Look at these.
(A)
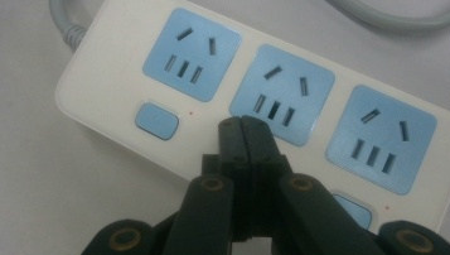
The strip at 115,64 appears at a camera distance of 119 mm.
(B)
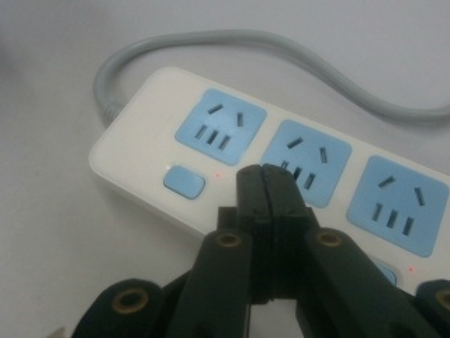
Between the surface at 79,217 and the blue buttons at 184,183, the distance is 69 mm.
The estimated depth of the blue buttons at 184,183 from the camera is 135 mm.
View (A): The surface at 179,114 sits 114 mm from the camera.
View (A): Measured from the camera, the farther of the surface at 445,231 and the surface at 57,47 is the surface at 57,47.
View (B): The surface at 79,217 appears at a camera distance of 164 mm.
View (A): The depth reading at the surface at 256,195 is 78 mm.
